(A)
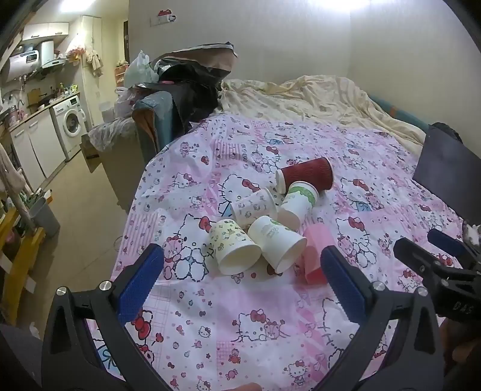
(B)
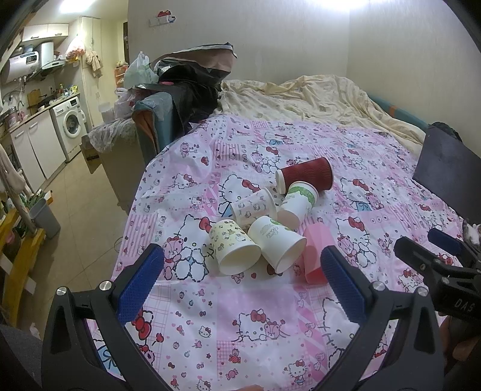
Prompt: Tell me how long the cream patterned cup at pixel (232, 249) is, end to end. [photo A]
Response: 9.0 centimeters.

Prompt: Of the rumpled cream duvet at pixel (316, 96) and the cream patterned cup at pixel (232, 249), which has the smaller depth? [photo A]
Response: The cream patterned cup.

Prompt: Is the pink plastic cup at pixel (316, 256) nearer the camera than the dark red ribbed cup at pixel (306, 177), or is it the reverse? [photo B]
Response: The pink plastic cup.

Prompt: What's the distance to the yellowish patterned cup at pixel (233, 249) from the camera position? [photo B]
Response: 24.8 centimeters.

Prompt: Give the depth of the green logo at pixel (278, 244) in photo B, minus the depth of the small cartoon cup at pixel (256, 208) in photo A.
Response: -6.2 centimeters.

